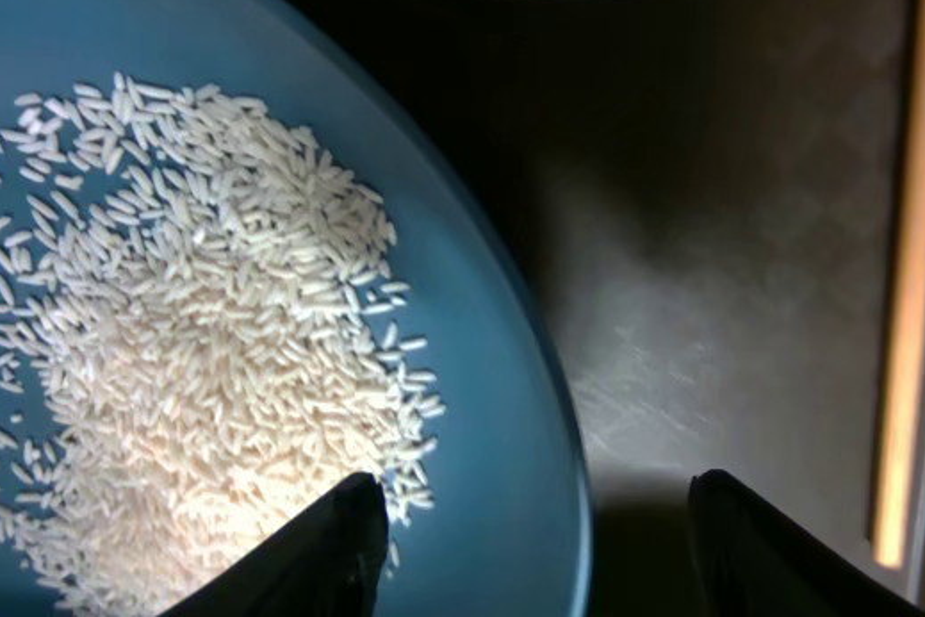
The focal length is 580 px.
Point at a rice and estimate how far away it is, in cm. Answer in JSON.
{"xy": [229, 400], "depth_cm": 13.1}
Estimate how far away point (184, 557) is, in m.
0.15
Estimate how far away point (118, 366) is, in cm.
13.0
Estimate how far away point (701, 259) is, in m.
0.13
